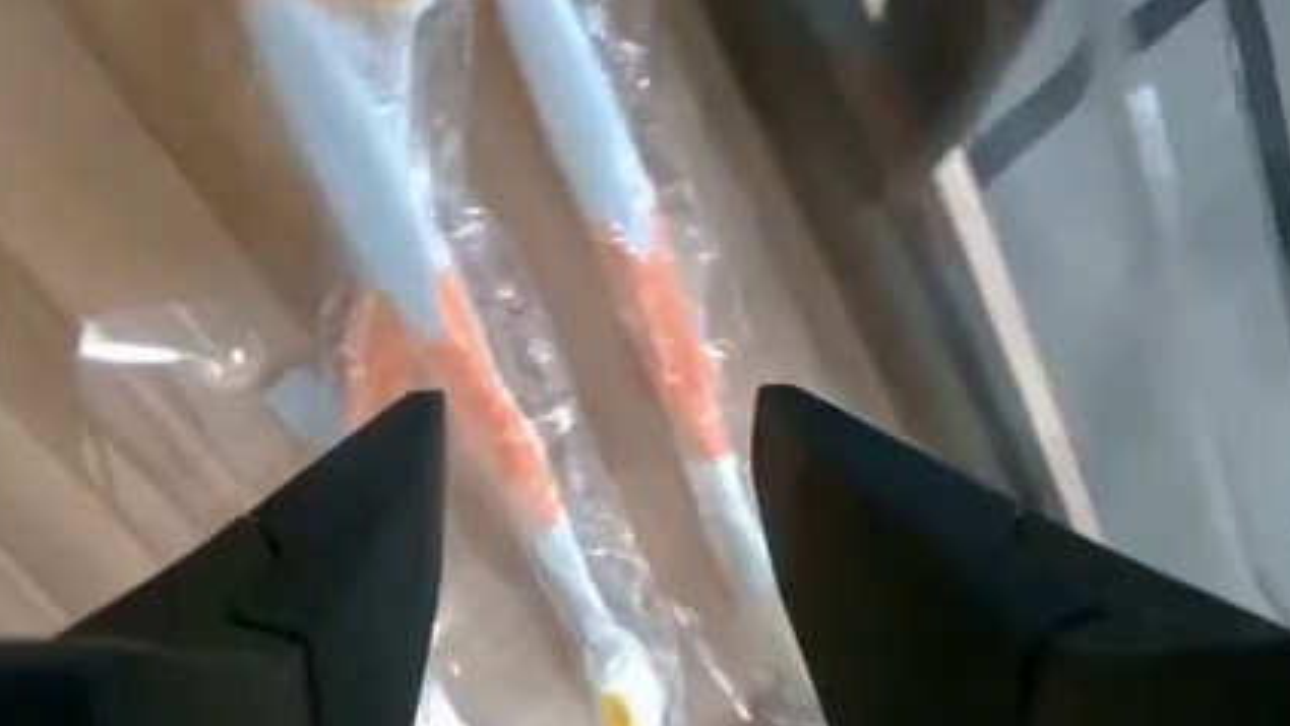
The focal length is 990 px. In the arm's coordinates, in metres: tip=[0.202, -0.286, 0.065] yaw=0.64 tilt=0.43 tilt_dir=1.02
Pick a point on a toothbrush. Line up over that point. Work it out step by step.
Toothbrush: pixel (352, 150)
Going straight down, the gripper lands at: (446, 294)
Error right in the picture ≈ -0.016 m
Error up in the picture ≈ 0.024 m
Picture right, in the arm's axes = (cos(yaw), sin(yaw)) = (cos(0.64), sin(0.64)) = (0.802, 0.597)
Picture up, in the arm's axes = (-sin(yaw), cos(yaw)) = (-0.597, 0.802)
Move = error right · picture right + error up · picture up = -0.016 · (0.802, 0.597) + 0.024 · (-0.597, 0.802) = (-0.027, 0.010) m
Target = tip + move = (0.202, -0.286) + (-0.027, 0.010) = (0.175, -0.276) m
Length of the move = √((-0.027)² + 0.010²) = 0.029 m
Lined up to begin with (within 0.02 m)? 0.029 ≥ 0.02, so no
